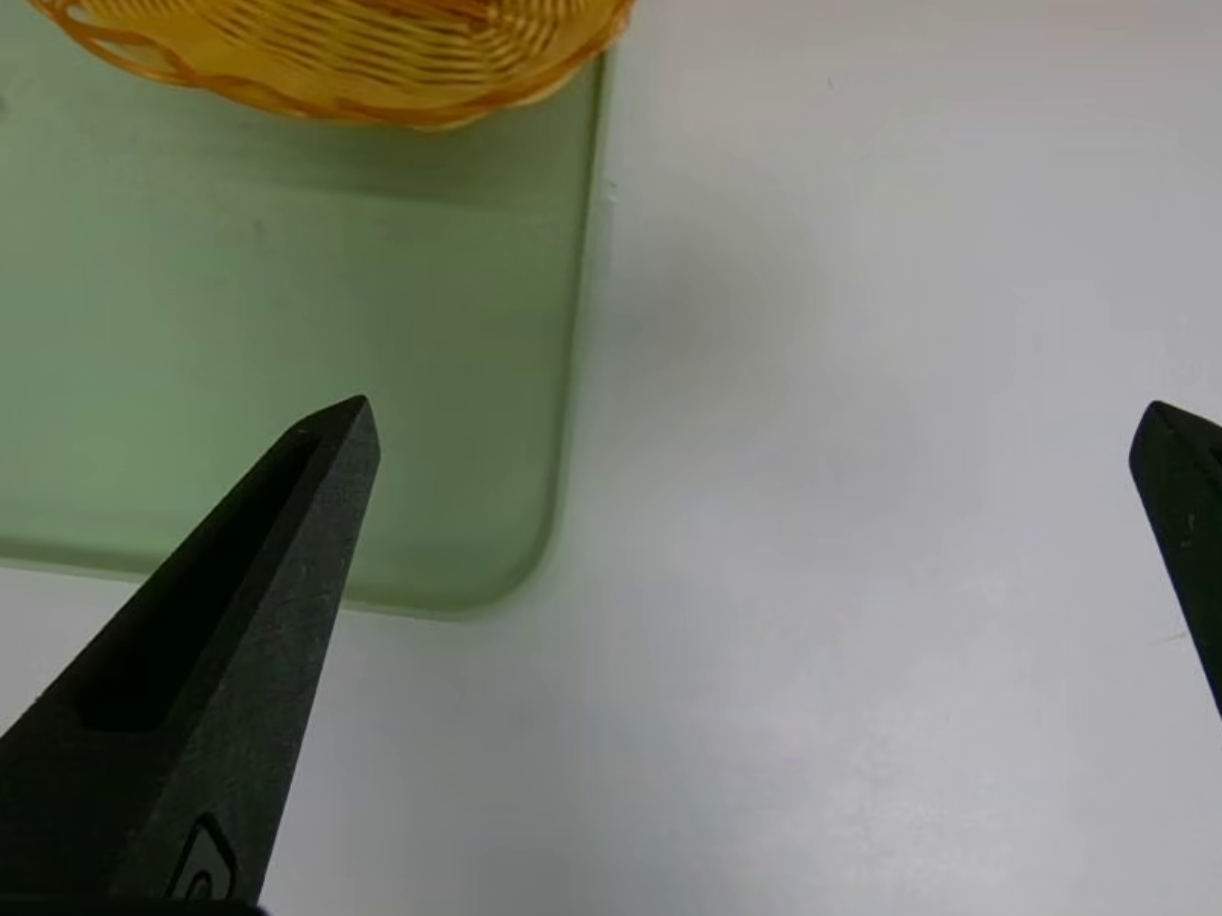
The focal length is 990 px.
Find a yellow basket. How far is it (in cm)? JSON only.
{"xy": [410, 25], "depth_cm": 30.0}
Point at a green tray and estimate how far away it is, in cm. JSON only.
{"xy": [201, 263], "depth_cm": 31.6}
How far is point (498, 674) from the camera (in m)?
0.313
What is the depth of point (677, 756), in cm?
31.1
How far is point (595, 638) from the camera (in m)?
0.312
